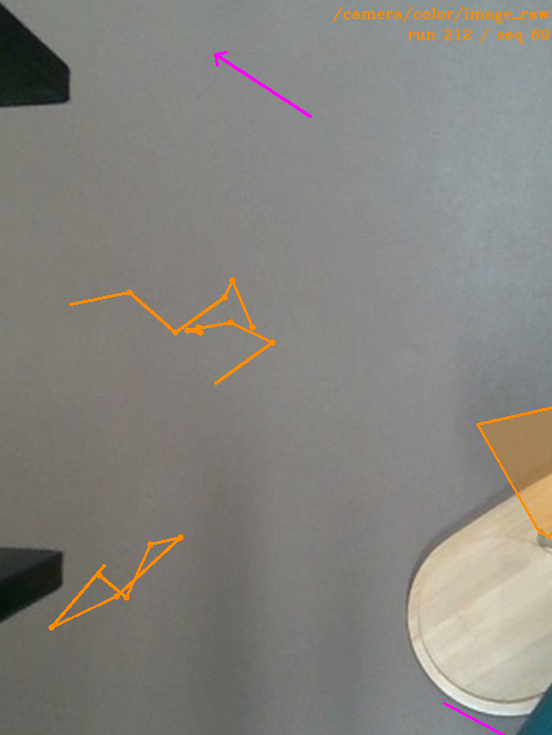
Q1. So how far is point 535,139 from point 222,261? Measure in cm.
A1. 26.2

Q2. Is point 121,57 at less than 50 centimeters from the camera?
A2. No

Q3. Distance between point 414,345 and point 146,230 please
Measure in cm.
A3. 24.2

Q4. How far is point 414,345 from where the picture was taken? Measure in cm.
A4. 57.9

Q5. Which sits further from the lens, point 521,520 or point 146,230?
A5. point 146,230

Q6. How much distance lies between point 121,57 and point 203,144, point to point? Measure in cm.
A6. 11.1

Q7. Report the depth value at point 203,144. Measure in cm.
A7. 62.9

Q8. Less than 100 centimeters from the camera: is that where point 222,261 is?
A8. Yes

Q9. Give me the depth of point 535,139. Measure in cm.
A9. 57.1

